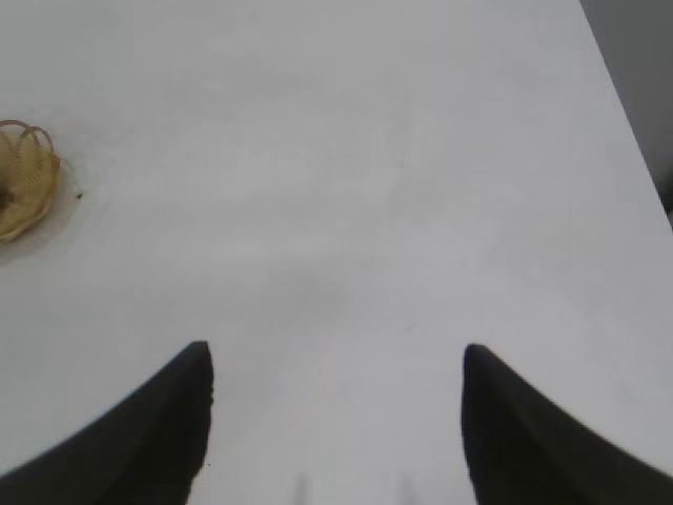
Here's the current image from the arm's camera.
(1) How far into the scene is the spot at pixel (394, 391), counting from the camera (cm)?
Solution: 37.2 cm.
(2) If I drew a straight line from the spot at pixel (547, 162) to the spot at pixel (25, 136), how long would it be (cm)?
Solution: 43.8 cm.
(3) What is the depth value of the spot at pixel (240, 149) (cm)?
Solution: 47.8 cm.
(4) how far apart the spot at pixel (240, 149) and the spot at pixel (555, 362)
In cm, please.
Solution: 30.7 cm.
